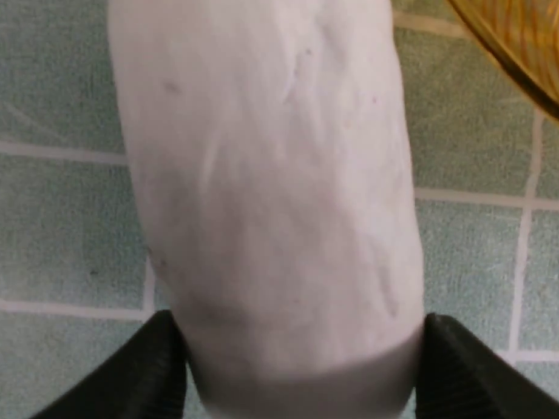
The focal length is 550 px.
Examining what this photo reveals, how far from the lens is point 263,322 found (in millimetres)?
90

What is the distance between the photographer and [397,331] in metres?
0.095

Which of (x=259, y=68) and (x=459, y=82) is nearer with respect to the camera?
(x=259, y=68)

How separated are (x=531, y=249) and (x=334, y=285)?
0.075 m

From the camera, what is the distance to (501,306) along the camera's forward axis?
5.52 inches

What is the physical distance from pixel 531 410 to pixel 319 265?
0.037 metres

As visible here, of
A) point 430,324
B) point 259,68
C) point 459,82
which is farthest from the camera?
point 459,82

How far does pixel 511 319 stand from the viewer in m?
0.141

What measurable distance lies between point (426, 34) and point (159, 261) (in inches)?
3.34

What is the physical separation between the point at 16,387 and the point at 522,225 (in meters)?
0.135

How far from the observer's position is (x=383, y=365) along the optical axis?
0.095 meters

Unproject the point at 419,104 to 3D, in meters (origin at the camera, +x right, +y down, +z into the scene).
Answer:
(0.035, -0.026, 0.135)

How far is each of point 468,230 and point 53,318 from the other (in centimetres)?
10.7

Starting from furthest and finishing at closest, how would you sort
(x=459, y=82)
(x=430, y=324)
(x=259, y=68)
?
1. (x=459, y=82)
2. (x=430, y=324)
3. (x=259, y=68)

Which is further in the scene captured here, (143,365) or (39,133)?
(39,133)

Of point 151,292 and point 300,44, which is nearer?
point 300,44

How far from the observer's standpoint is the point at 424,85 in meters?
0.134

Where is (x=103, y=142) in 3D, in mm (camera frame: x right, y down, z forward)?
(-43, -16, 135)

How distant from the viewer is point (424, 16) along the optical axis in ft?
0.432

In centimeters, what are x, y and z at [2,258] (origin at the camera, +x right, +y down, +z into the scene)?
(-6.8, 1.2, 13.8)

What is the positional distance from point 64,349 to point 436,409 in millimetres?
92

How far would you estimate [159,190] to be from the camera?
8.9 cm

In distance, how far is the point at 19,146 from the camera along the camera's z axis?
0.443 feet
